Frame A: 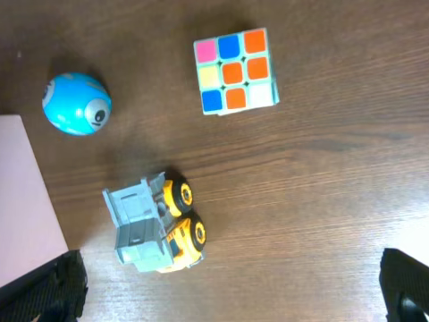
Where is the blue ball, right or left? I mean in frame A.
left
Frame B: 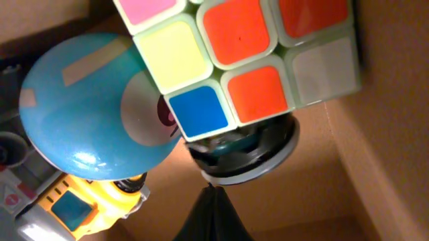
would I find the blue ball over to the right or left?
left
